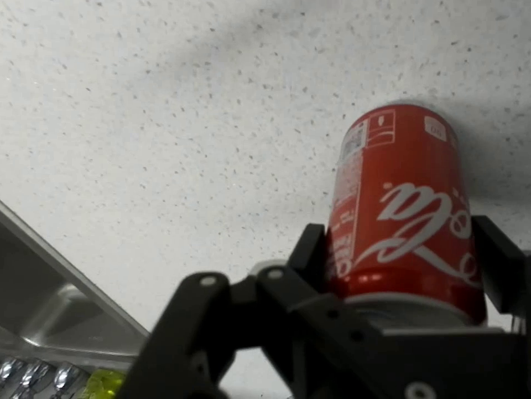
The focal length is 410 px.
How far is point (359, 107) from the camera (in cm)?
19.7
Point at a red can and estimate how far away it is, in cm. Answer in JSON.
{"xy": [402, 267], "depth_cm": 12.1}
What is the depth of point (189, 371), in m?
0.084
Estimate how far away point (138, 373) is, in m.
0.084
